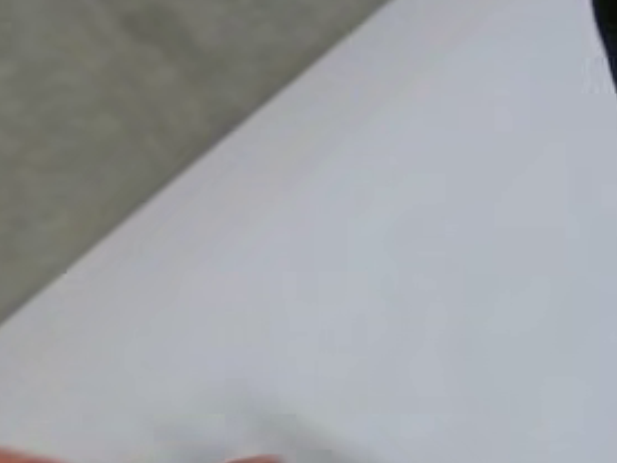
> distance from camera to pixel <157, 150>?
The camera is 664 millimeters from pixel <157, 150>.
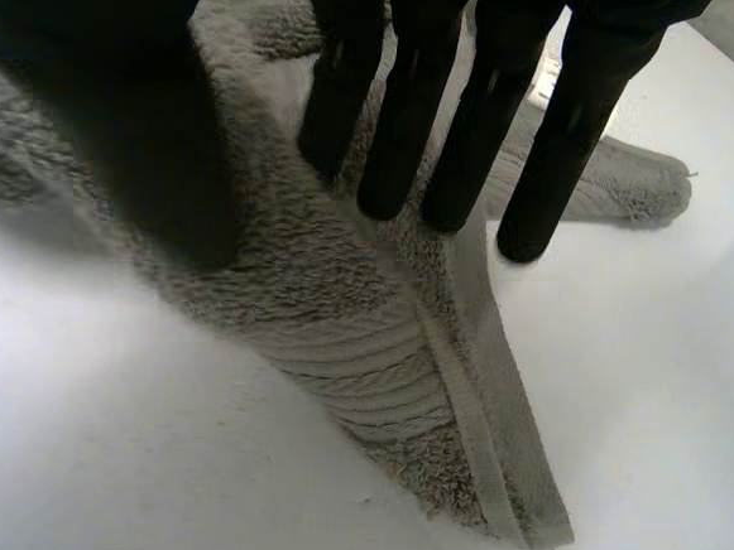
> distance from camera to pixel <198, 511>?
The camera is 148 millimeters from pixel <198, 511>.
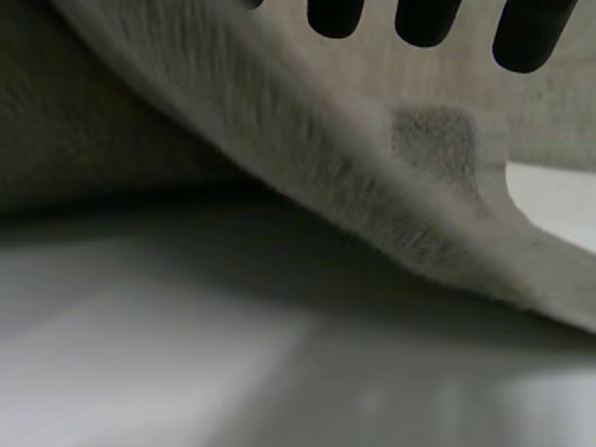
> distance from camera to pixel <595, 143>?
The camera is 554 millimeters from pixel <595, 143>.
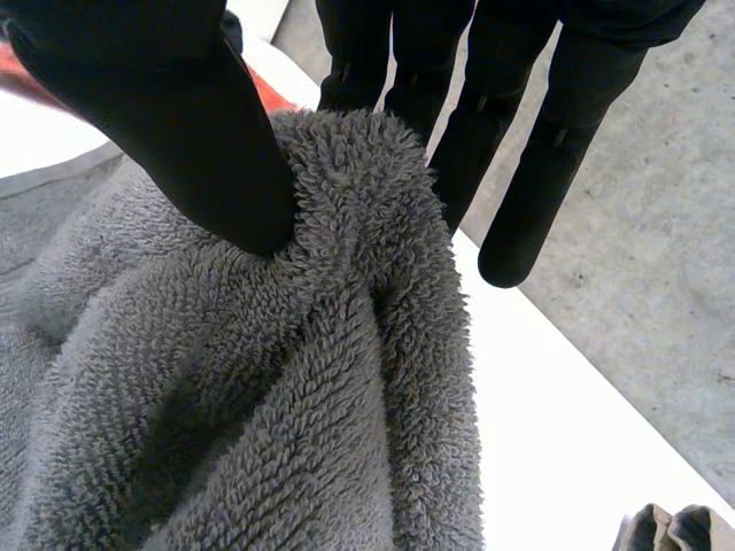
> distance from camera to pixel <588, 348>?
The camera is 636 millimeters from pixel <588, 348>.
